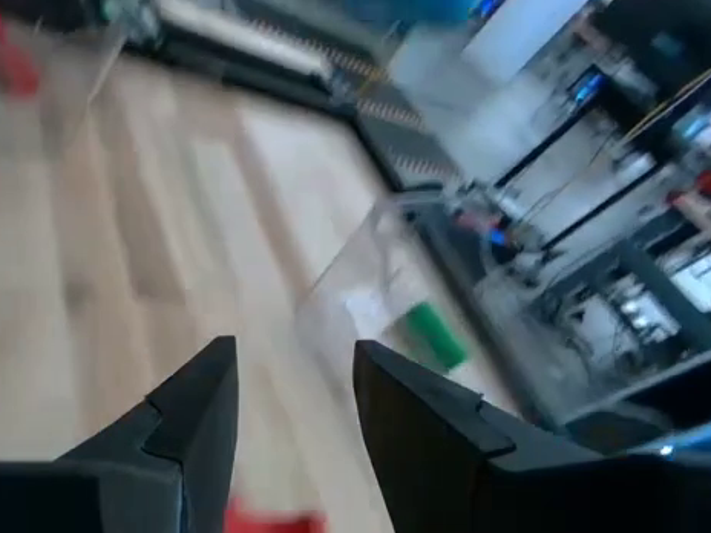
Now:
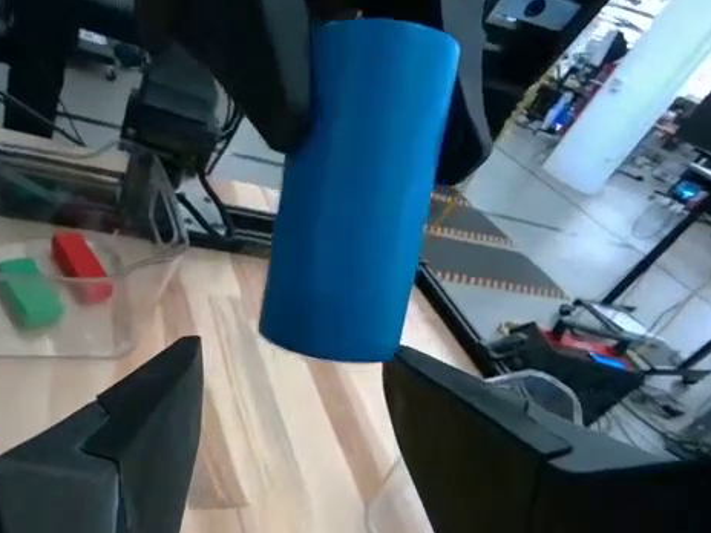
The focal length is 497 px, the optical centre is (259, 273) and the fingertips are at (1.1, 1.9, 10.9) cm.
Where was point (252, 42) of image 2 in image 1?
out of view
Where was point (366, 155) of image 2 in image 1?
out of view
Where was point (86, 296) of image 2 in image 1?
[8, 85]
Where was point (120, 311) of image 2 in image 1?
[47, 107]
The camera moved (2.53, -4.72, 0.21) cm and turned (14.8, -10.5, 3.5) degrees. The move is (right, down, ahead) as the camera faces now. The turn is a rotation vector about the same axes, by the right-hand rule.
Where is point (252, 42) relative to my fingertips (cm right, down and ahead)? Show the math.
Same point in image 1: out of view, so can't triangulate
Depth ≈ 9.9 cm
Right of the camera = (x - centre x) · depth / focal length = (252 - 259) · 9.9 / 497 = -0.1 cm
Down from the camera = (y - centre y) · depth / focal length = (42 - 273) · 9.9 / 497 = -4.6 cm
Offset = (right, down, depth) - fingertips = (-0.1, -4.6, 9.9) - (1.1, 1.9, 10.9) = (-1.2, -6.5, -1.0) cm
If I closed now, would that point be between the fingertips? no
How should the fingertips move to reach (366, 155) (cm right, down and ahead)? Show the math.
Same point in image 1: out of view, so can't triangulate
Depth ≈ 9.0 cm
Right of the camera = (x - centre x) · depth / focal length = (366 - 259) · 9.0 / 497 = 1.9 cm
Down from the camera = (y - centre y) · depth / focal length = (155 - 273) · 9.0 / 497 = -2.1 cm
Offset = (right, down, depth) - fingertips = (1.9, -2.1, 9.0) - (1.1, 1.9, 10.9) = (0.8, -4.0, -1.9) cm
If I closed now, would that point be between the fingertips? no
